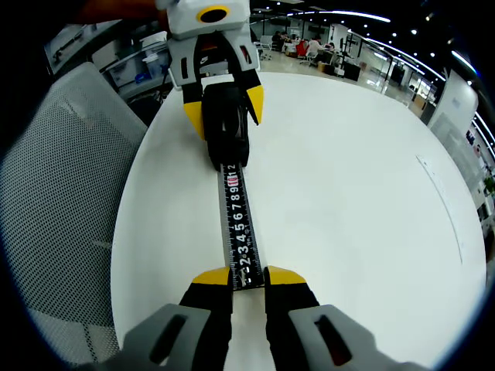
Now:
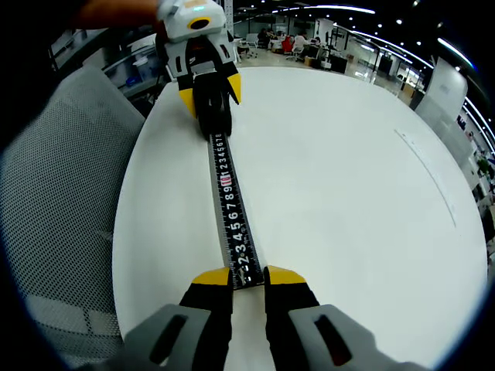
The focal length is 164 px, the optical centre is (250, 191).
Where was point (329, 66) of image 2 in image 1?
[342, 73]
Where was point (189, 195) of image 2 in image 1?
[194, 242]
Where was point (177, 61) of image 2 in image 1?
[183, 64]
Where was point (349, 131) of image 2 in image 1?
[376, 160]
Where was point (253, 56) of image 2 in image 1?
[266, 58]
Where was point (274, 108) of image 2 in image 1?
[295, 127]
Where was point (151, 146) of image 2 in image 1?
[152, 166]
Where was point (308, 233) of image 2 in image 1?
[327, 293]
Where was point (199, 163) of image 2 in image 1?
[206, 199]
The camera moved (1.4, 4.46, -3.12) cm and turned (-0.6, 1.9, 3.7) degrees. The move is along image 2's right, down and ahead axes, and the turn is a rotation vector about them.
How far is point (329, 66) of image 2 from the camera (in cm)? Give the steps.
In image 1: (342, 73)
Lens distortion: too large to triangulate
Depth by eye ≈ 288.8 cm
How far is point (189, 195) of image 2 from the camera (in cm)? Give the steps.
In image 1: (194, 242)
Lens distortion: too large to triangulate
Depth by eye ≈ 17.0 cm
